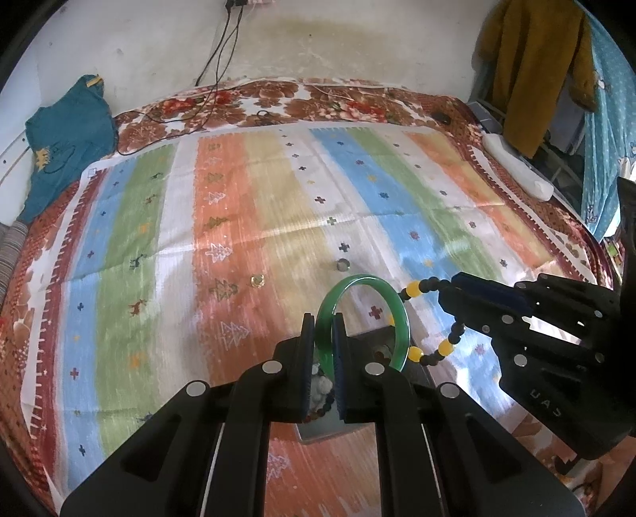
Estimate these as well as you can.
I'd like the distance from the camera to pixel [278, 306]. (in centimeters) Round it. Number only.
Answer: 32
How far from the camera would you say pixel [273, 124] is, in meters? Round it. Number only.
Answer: 0.65
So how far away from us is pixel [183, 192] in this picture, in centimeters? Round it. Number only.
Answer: 42
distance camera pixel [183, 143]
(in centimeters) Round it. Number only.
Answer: 53
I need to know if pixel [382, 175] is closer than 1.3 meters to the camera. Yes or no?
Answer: yes
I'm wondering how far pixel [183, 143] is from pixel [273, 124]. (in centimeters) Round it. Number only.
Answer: 27
